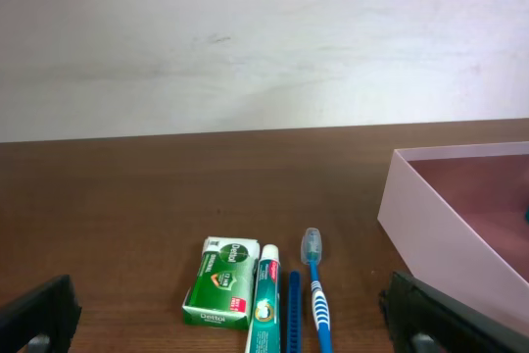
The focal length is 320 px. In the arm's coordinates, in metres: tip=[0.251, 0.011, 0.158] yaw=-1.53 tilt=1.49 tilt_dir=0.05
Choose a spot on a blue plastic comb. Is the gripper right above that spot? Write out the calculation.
Blue plastic comb: pixel (294, 309)
Where the gripper would land: below the picture
Offset right in the picture: about 0.045 m
Offset up in the picture: about 0.113 m
Picture right, in the arm's axes = (cos(yaw), sin(yaw)) = (cos(-1.53), sin(-1.53)) = (0.041, -0.999)
Picture up, in the arm's axes = (-sin(yaw), cos(yaw)) = (0.999, 0.041)
Move = offset right * picture right + offset up * picture up = 0.045 * (0.041, -0.999) + 0.113 * (0.999, 0.041) = (0.115, -0.040) m
Goal = tip + move = (0.251, 0.011) + (0.115, -0.040) = (0.366, -0.029) m
Length of the move = sqrt(0.115^2 + (-0.040)^2) = 0.122 m
Lined up (within 0.02 m)? 0.122 >= 0.02, so no
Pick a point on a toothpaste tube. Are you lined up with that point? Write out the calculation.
Toothpaste tube: pixel (264, 337)
Where the gripper would land: below the picture
Offset right in the picture: about 0.016 m
Offset up in the picture: about 0.084 m
Picture right, in the arm's axes = (cos(yaw), sin(yaw)) = (cos(-1.53), sin(-1.53)) = (0.041, -0.999)
Picture up, in the arm's axes = (-sin(yaw), cos(yaw)) = (0.999, 0.041)
Move = offset right * picture right + offset up * picture up = 0.016 * (0.041, -0.999) + 0.084 * (0.999, 0.041) = (0.085, -0.013) m
Goal = tip + move = (0.251, 0.011) + (0.085, -0.013) = (0.336, -0.002) m
Length of the move = sqrt(0.085^2 + (-0.013)^2) = 0.086 m
Lined up (within 0.02 m)? 0.086 >= 0.02, so no
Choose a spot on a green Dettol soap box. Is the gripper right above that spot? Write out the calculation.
Green Dettol soap box: pixel (217, 300)
Where the gripper would land: below the picture
Offset right in the picture: about -0.020 m
Offset up in the picture: about 0.110 m
Picture right, in the arm's axes = (cos(yaw), sin(yaw)) = (cos(-1.53), sin(-1.53)) = (0.041, -0.999)
Picture up, in the arm's axes = (-sin(yaw), cos(yaw)) = (0.999, 0.041)
Move = offset right * picture right + offset up * picture up = -0.020 * (0.041, -0.999) + 0.110 * (0.999, 0.041) = (0.109, 0.024) m
Goal = tip + move = (0.251, 0.011) + (0.109, 0.024) = (0.360, 0.035) m
Length of the move = sqrt(0.109^2 + 0.024^2) = 0.112 m
Lined up (within 0.02 m)? 0.112 >= 0.02, so no
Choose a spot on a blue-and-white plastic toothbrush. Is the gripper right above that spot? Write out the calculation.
Blue-and-white plastic toothbrush: pixel (312, 240)
Where the gripper would land: below the picture
Offset right in the picture: about 0.073 m
Offset up in the picture: about 0.183 m
Picture right, in the arm's axes = (cos(yaw), sin(yaw)) = (cos(-1.53), sin(-1.53)) = (0.041, -0.999)
Picture up, in the arm's axes = (-sin(yaw), cos(yaw)) = (0.999, 0.041)
Move = offset right * picture right + offset up * picture up = 0.073 * (0.041, -0.999) + 0.183 * (0.999, 0.041) = (0.186, -0.065) m
Goal = tip + move = (0.251, 0.011) + (0.186, -0.065) = (0.437, -0.054) m
Length of the move = sqrt(0.186^2 + (-0.065)^2) = 0.197 m
Lined up (within 0.02 m)? 0.197 >= 0.02, so no
